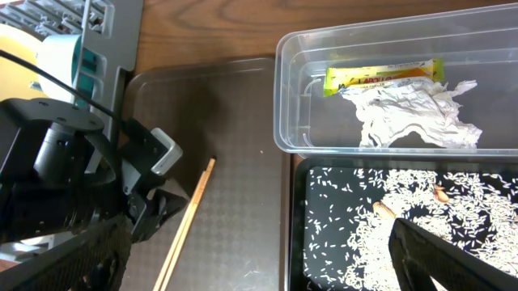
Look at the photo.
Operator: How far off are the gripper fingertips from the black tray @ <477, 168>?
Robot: around 12.7 inches
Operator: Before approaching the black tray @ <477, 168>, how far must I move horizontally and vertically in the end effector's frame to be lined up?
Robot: right by 9.9 inches / down by 3.0 inches
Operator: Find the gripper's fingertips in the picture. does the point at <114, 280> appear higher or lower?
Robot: lower
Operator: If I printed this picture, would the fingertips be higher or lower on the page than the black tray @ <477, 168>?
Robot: lower
